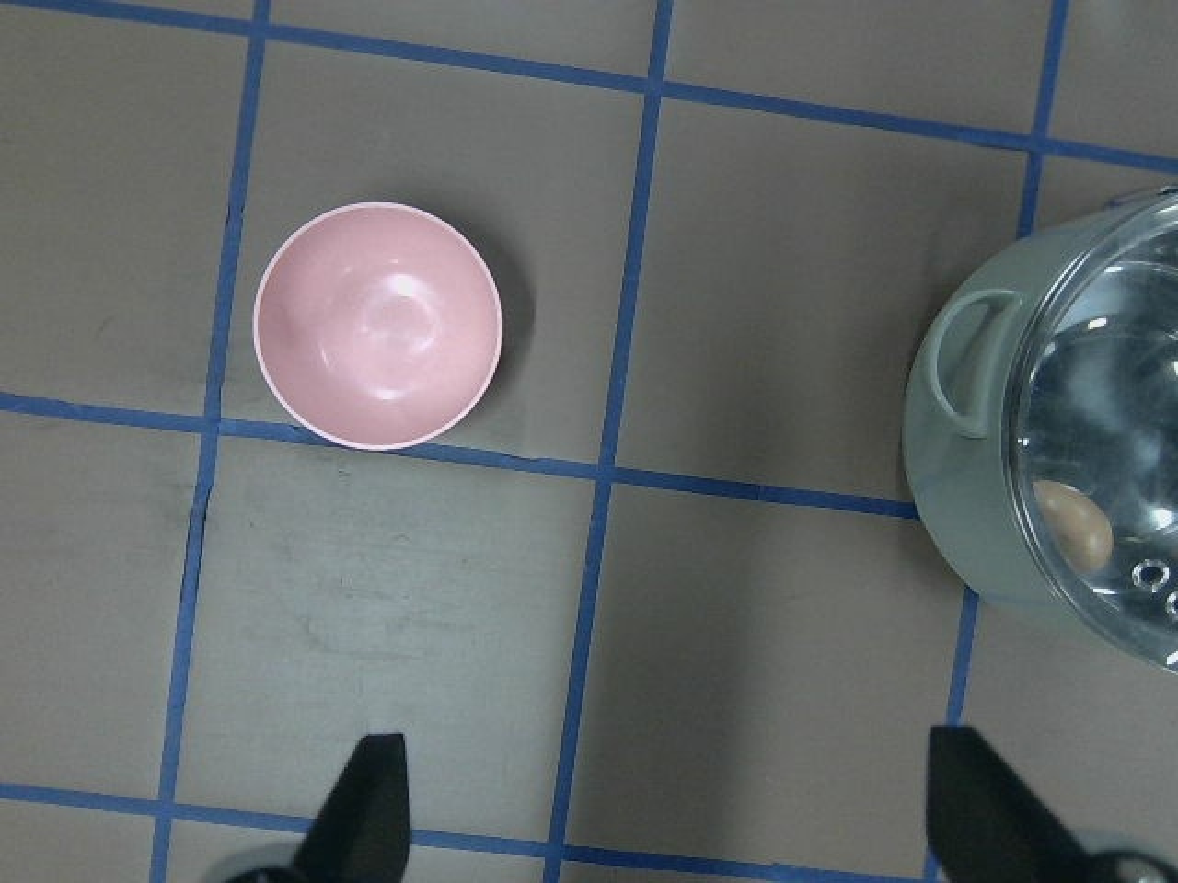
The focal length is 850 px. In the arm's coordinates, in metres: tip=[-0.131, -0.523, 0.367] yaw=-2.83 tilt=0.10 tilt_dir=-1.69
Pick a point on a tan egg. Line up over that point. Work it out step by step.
Tan egg: at (1077, 523)
Where the gripper would land: (590, 526)
Error right in the image ≈ 0.284 m
Error up in the image ≈ 0.003 m
Image right, in the arm's axes = (cos(yaw), sin(yaw)) = (cos(-2.83), sin(-2.83)) = (-0.952, -0.307)
Image up, in the arm's axes = (-sin(yaw), cos(yaw)) = (0.307, -0.952)
Move = error right * image right + error up * image up = 0.284 * (-0.952, -0.307) + 0.003 * (0.307, -0.952) = (-0.269, -0.090) m
Goal = tip + move = (-0.131, -0.523) + (-0.269, -0.090) = (-0.400, -0.613) m
Length of the move = sqrt((-0.269)^2 + (-0.090)^2) = 0.284 m
Lined up already (within 0.02 m)? 0.284 >= 0.02, so no
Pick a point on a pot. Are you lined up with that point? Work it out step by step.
Pot: at (1057, 492)
Where the gripper would land: (590, 526)
Error right in the image ≈ 0.274 m
Error up in the image ≈ 0.021 m
Image right, in the arm's axes = (cos(yaw), sin(yaw)) = (cos(-2.83), sin(-2.83)) = (-0.952, -0.307)
Image up, in the arm's axes = (-sin(yaw), cos(yaw)) = (0.307, -0.952)
Move = error right * image right + error up * image up = 0.274 * (-0.952, -0.307) + 0.021 * (0.307, -0.952) = (-0.254, -0.104) m
Goal = tip + move = (-0.131, -0.523) + (-0.254, -0.104) = (-0.385, -0.627) m
Length of the move = sqrt((-0.254)^2 + (-0.104)^2) = 0.274 m
Lined up (within 0.02 m)? 0.274 >= 0.02, so no
